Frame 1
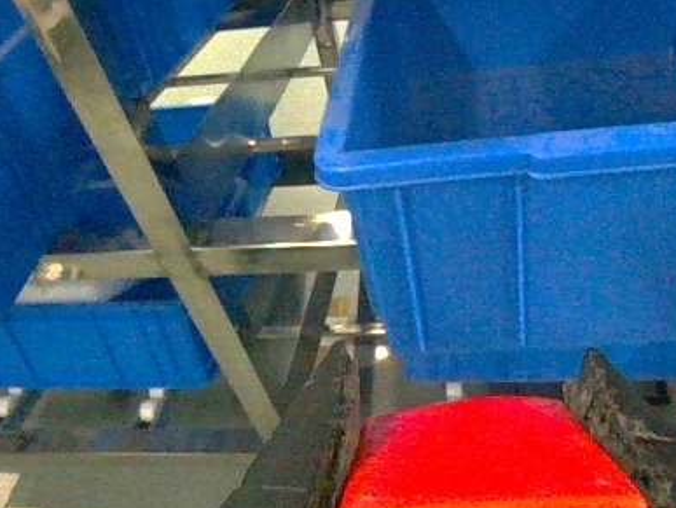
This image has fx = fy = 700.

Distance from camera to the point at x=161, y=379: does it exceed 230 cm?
No.
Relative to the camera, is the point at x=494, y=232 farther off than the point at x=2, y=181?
No.
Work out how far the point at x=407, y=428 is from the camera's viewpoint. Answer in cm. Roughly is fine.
Roughly 9 cm.
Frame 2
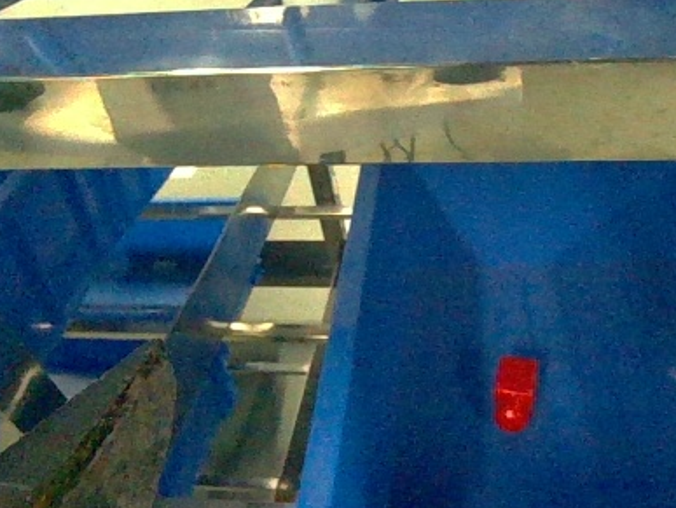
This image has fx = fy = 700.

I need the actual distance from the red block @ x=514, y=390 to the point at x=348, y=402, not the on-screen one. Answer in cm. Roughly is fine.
Roughly 21 cm.
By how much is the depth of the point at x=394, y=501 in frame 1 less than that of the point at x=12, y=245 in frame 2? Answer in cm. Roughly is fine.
54 cm.
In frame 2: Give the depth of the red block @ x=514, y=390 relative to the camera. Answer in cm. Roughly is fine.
Roughly 56 cm.
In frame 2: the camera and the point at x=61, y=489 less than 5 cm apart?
No.
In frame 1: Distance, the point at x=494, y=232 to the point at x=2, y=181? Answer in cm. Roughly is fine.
Roughly 44 cm.
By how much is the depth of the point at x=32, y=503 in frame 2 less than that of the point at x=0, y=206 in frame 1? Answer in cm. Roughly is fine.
54 cm.
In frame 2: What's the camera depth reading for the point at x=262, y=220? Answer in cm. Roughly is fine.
Roughly 86 cm.
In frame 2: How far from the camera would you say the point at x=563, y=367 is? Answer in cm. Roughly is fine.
Roughly 61 cm.
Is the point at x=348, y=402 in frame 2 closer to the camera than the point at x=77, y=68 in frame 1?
Yes.
